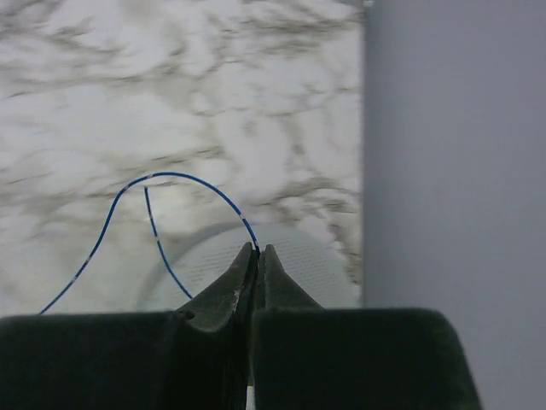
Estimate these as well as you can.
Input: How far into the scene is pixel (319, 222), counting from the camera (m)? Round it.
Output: 0.38 m
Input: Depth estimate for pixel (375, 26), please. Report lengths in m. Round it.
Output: 0.43 m
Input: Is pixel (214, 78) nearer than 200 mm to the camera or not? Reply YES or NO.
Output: NO
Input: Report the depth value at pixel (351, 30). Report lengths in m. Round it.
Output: 0.40 m
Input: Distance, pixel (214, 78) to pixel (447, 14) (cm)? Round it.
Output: 25 cm
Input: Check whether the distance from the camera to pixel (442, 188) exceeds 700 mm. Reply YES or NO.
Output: NO
